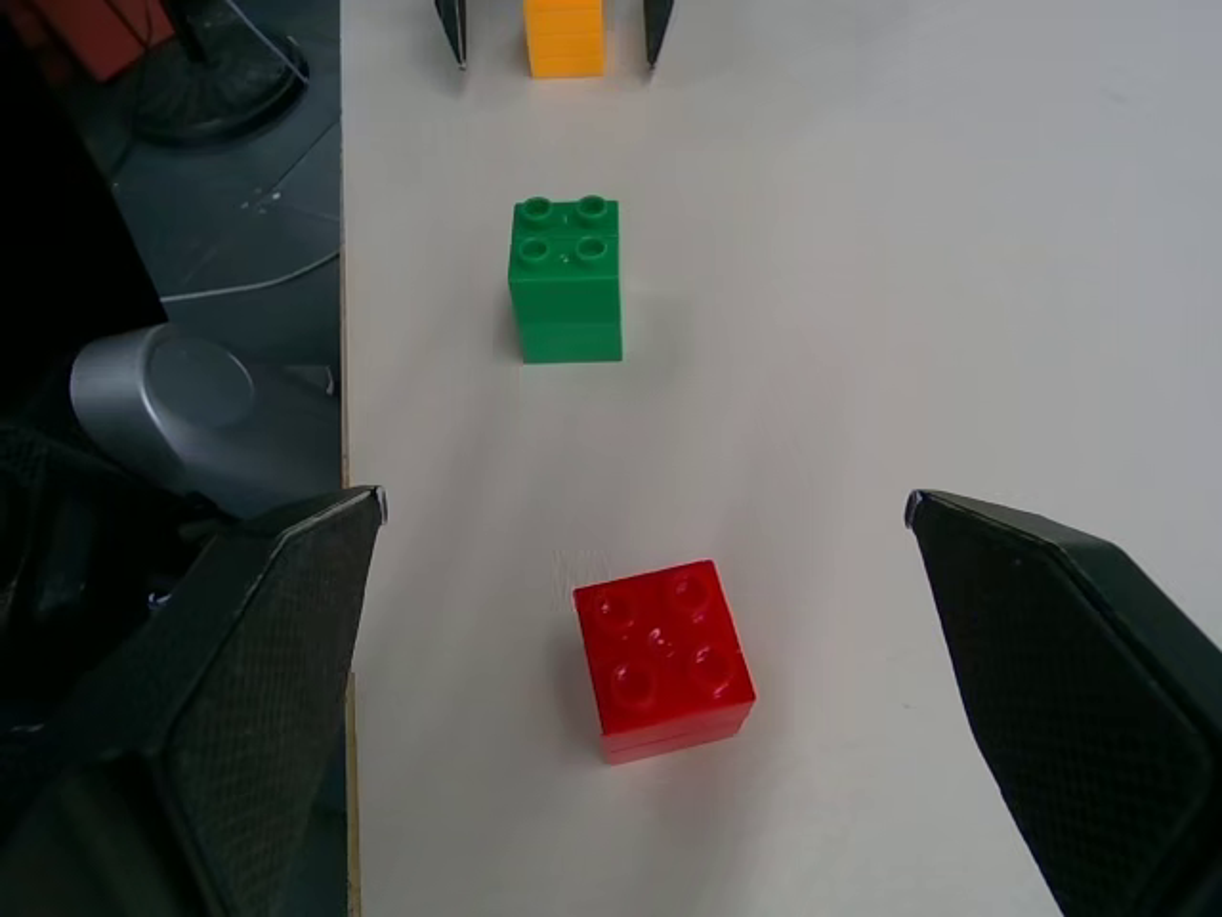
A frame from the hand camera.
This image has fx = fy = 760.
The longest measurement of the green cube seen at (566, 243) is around 1.8 inches.
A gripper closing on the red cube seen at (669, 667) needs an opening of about 1.2 inches.
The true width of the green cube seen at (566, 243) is 1.1 inches.
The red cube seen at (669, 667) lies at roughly 5.9 inches from the camera.
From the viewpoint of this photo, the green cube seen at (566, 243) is 8.1 inches away.
